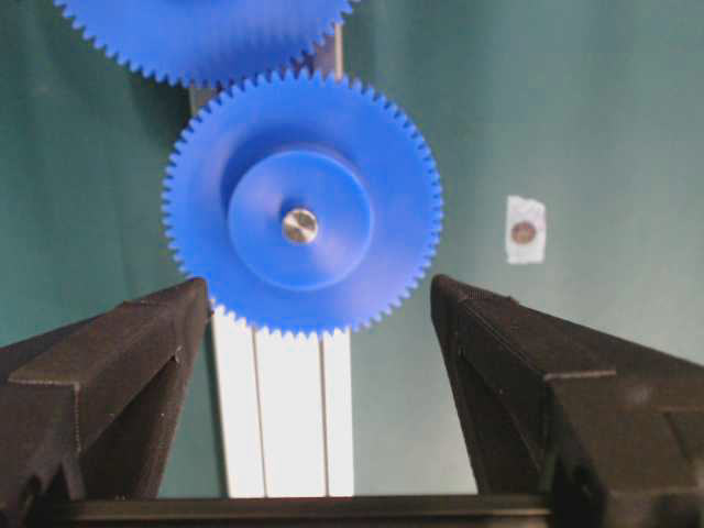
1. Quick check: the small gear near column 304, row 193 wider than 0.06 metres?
yes
